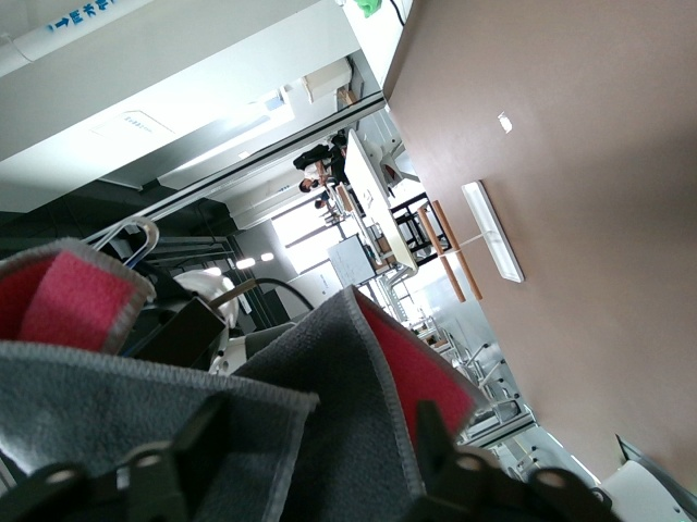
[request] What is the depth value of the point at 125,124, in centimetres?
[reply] It's about 261.0 centimetres away.
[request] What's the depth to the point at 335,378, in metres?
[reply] The camera is 0.163 metres from the point at 335,378.
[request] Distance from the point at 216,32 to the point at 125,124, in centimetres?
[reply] 82.1 centimetres
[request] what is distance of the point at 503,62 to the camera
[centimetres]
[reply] Roughly 59.4 centimetres.
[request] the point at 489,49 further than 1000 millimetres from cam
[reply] No
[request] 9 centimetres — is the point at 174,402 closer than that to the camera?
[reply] No
